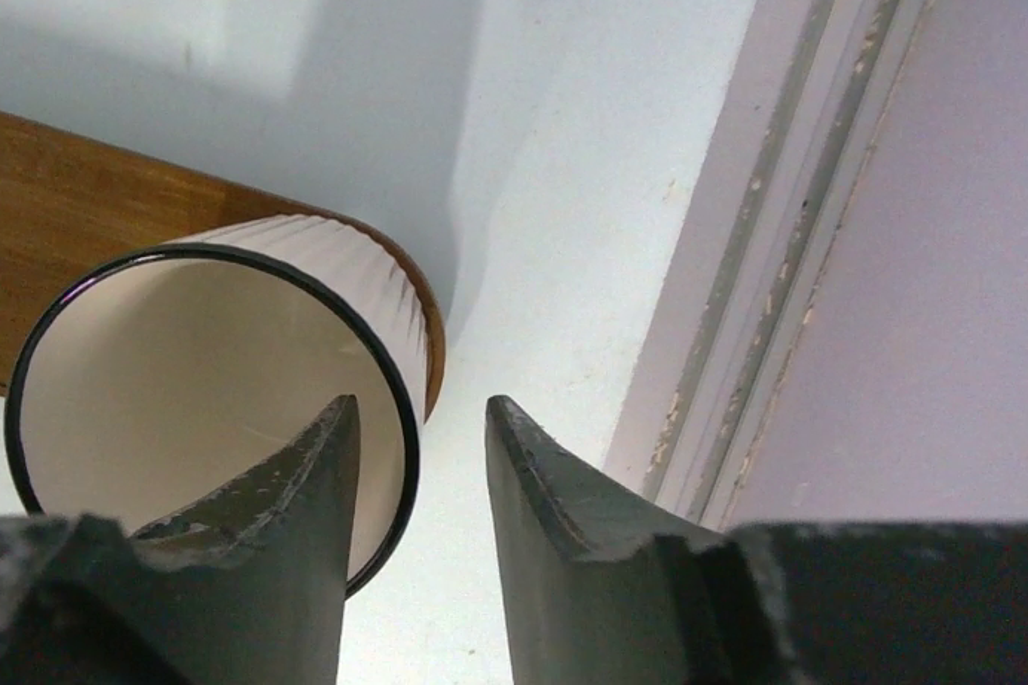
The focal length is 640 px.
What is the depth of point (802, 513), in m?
0.25
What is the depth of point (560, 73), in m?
0.23
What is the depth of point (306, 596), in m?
0.08
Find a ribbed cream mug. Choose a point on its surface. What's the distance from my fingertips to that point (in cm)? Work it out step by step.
Where the fingertips would meet: pixel (420, 405), depth: about 14.9 cm
Ribbed cream mug: pixel (174, 379), depth: about 17.4 cm
Ahead = object depth - fingertip depth = 17.4 - 14.9 = 2.5 cm
Right of the fingertips: about -6.7 cm
Down from the fingertips: about -0.4 cm
Straight-line distance = sqrt(ahead^2 + right^2 + down^2) = sqrt(2.5^2 + (-6.7)^2 + (-0.4)^2) = 7.2 cm
